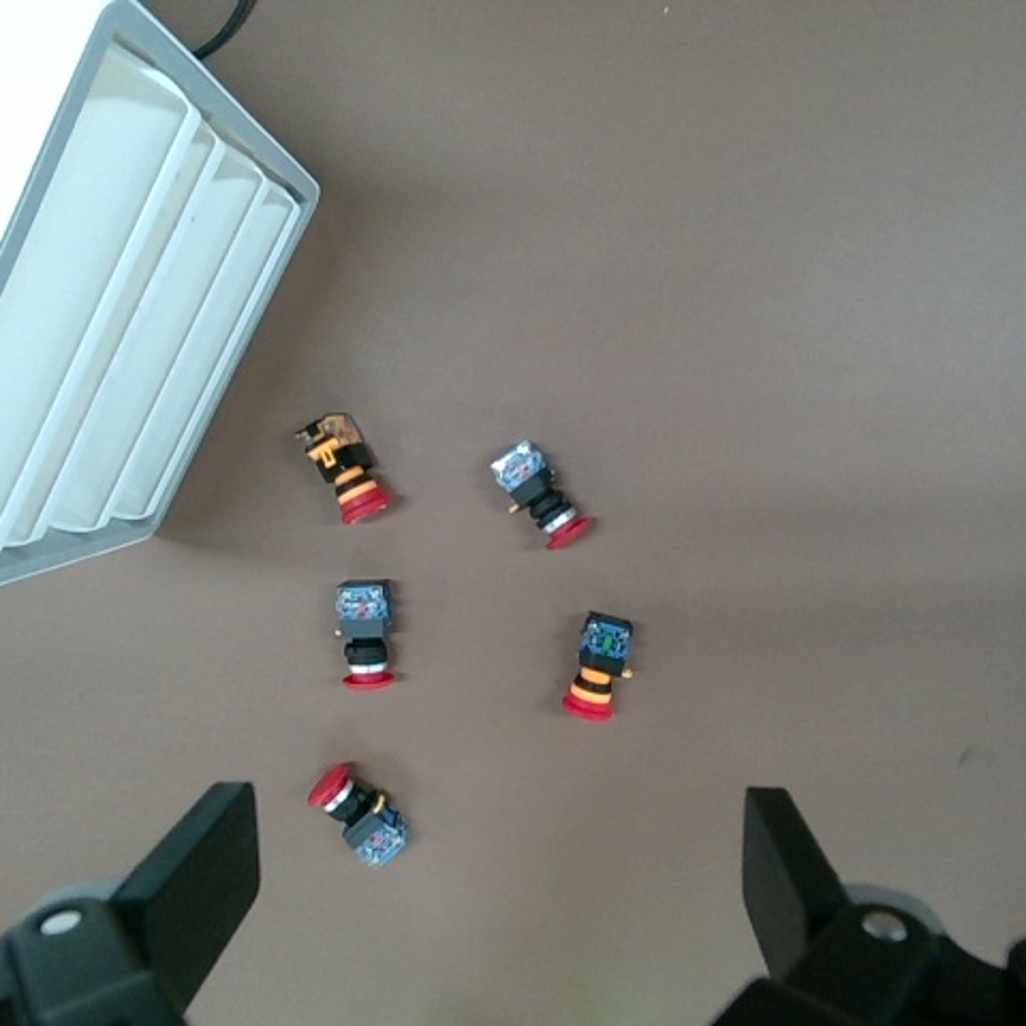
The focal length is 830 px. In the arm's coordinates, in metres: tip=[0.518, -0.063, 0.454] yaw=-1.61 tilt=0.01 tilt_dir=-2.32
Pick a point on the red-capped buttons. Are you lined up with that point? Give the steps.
Red-capped buttons: pixel (584, 663)
Where the gripper would land: (535, 547)
Gap right in the image: about 0.034 m
Gap up in the image: about -0.084 m
Image right, in the arm's axes = (cos(yaw), sin(yaw)) = (cos(-1.61), sin(-1.61)) = (-0.039, -0.999)
Image up, in the arm's axes = (-sin(yaw), cos(yaw)) = (0.999, -0.039)
Move = gap right * image right + gap up * image up = 0.034 * (-0.039, -0.999) + (-0.084) * (0.999, -0.039) = (-0.085, -0.031) m
Goal = tip + move = (0.518, -0.063) + (-0.085, -0.031) = (0.433, -0.094) m
Distance to move = sqrt((-0.085)^2 + (-0.031)^2) = 0.090 m
Lined up (within 0.02 m)? 0.090 >= 0.02, so no
